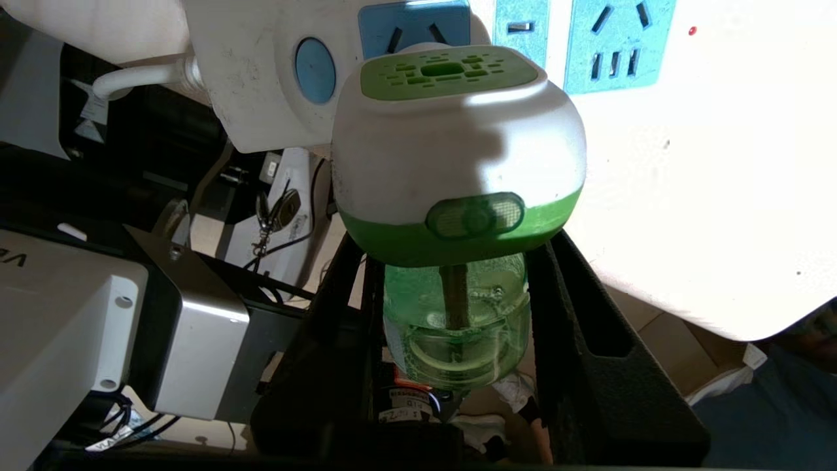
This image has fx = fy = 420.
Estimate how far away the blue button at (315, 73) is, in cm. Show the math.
Real size ~ 2.4 cm
Edges: (315, 38), (315, 103)
Size in the image = 103 - 38 = 65 px
Distance = focal length * real size / size in the image = 420 * 2.4 / 65 = 15.5 cm
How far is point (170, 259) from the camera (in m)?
0.347
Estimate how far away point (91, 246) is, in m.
0.320
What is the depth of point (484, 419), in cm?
170.4
